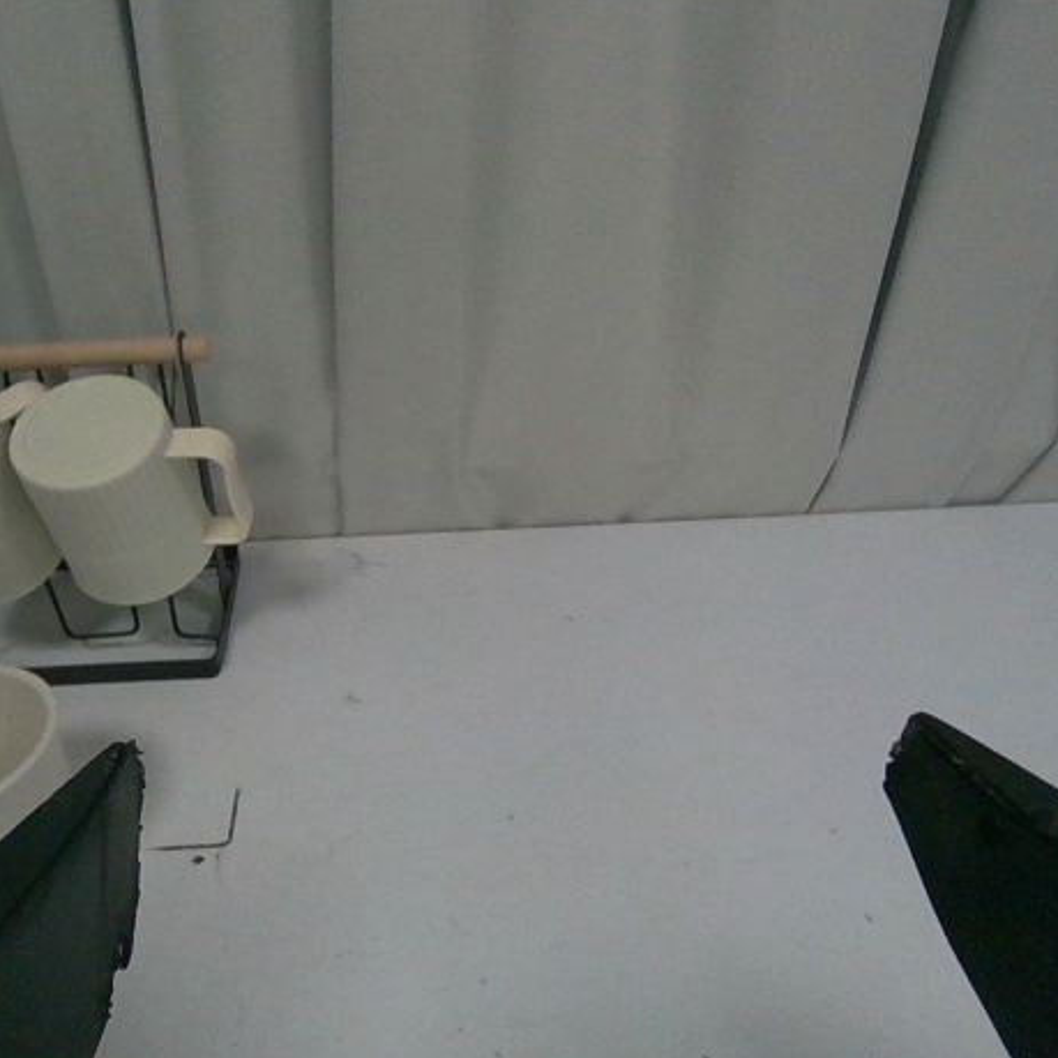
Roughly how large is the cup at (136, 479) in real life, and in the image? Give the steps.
True size ≈ 11.6 cm
Edge pixels: (80, 378), (191, 578)
Size in the image = √((191 − 80)² + (578 − 378)²) = 229 px
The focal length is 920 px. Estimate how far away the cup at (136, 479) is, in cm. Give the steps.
Distance from the camera = focal length × true size / size in the image = 920 × 11.6 / 229 = 46.6 cm
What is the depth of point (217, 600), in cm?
58.9
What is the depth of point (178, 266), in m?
0.508
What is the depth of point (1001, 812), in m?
0.081
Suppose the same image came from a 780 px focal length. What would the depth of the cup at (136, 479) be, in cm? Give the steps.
Distance from the camera = focal length × true size / size in the image = 780 × 11.6 / 229 = 39.5 cm
